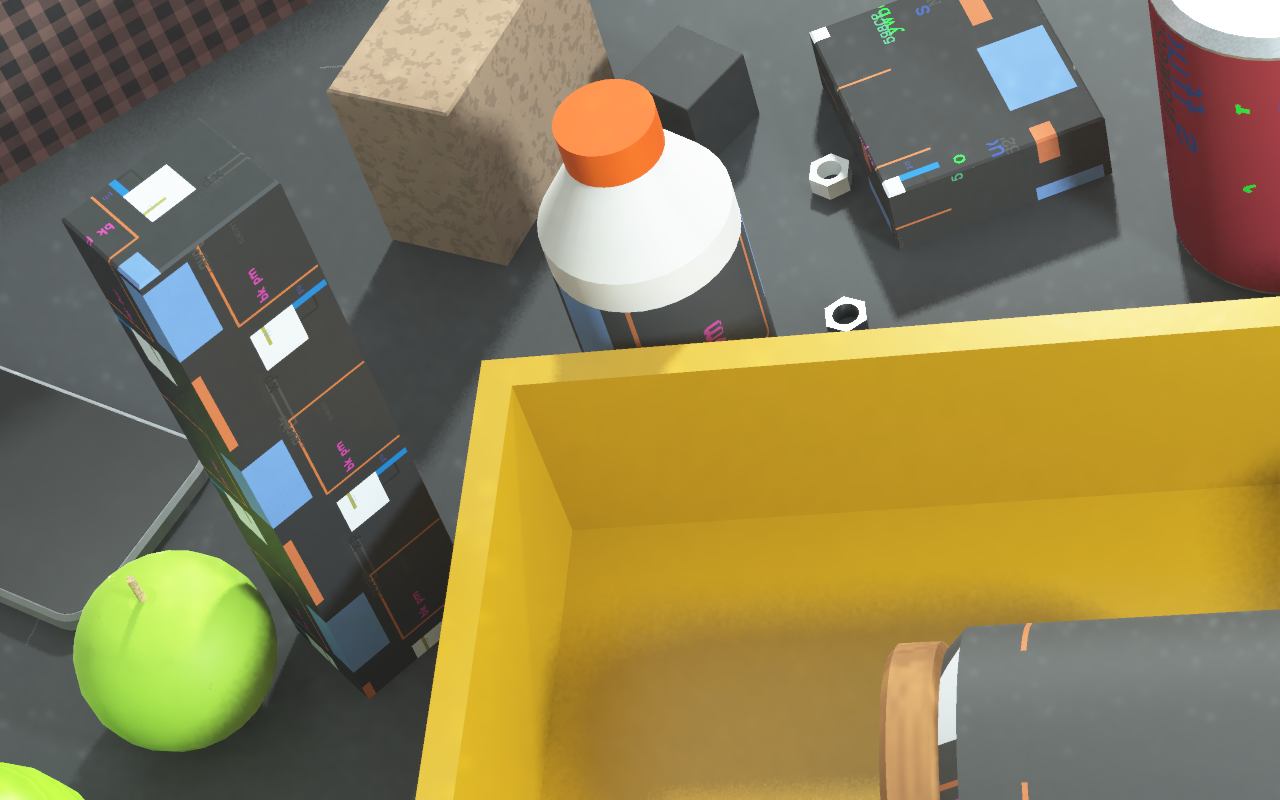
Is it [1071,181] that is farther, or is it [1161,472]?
[1071,181]

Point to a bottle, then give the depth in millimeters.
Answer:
(645, 230), 791 millimeters

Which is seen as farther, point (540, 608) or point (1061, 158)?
point (1061, 158)

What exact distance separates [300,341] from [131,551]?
6.86 inches

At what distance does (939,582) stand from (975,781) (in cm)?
14.1

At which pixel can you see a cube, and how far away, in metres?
(698,88), 0.923 metres

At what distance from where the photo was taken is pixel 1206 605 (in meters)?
0.786

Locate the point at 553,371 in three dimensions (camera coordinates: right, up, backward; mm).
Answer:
(-25, 8, -799)

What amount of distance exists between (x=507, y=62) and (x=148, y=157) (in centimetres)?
20.8

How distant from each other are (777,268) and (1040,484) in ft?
0.439

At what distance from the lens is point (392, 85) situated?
891mm

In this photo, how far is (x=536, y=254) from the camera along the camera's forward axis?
0.933 metres

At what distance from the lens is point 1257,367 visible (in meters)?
0.765

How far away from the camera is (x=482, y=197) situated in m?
0.908

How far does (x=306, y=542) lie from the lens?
0.779 m

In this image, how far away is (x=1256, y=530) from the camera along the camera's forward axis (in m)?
0.798

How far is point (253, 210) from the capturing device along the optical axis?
0.701m

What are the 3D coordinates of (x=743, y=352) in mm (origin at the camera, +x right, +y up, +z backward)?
(29, 13, -787)

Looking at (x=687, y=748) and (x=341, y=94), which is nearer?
(x=687, y=748)
